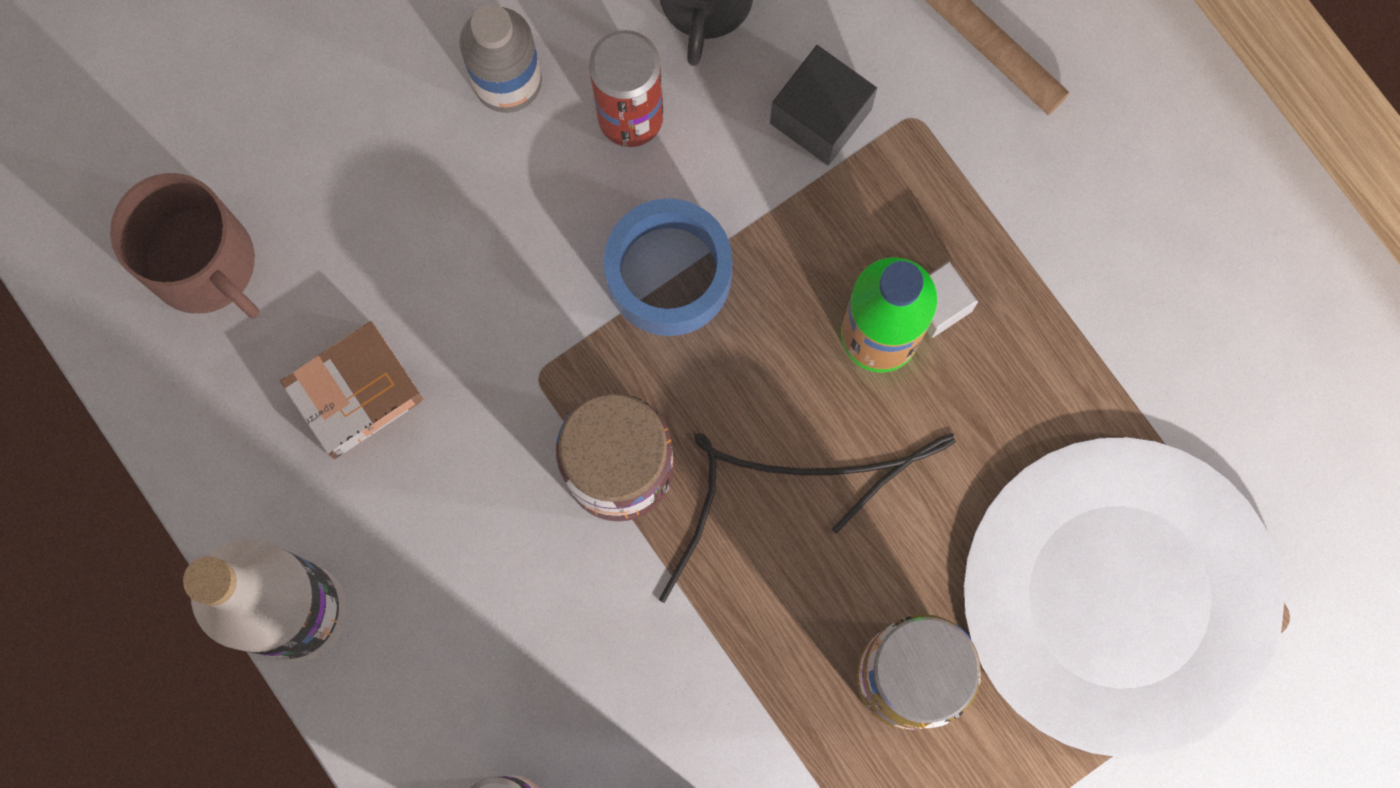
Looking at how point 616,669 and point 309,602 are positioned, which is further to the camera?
point 616,669

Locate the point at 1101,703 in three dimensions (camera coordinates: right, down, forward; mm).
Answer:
(305, 235, 1587)

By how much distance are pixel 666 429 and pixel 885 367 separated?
195 mm

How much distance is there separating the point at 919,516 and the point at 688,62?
1.310ft

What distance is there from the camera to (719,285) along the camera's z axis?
160.2 cm

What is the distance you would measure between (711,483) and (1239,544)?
40.9cm

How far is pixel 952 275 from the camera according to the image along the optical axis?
1612 millimetres

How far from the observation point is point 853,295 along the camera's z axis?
59.71 inches

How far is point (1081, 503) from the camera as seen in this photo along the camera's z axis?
161.5 cm

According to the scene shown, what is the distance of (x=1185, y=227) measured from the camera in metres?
1.66

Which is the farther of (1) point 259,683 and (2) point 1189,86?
(1) point 259,683

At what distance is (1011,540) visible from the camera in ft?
5.26

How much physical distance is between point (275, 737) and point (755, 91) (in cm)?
113.8

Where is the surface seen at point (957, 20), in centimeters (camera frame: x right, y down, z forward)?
(20.6, -29.8, 166.6)

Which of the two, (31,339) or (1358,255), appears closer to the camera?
(1358,255)

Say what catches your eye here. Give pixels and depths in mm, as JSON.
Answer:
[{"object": "mug", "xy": [705, 20], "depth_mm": 1644}, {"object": "jar", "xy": [919, 673], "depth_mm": 1457}]

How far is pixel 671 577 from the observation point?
1607 millimetres

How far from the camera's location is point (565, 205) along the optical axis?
166.3 centimetres
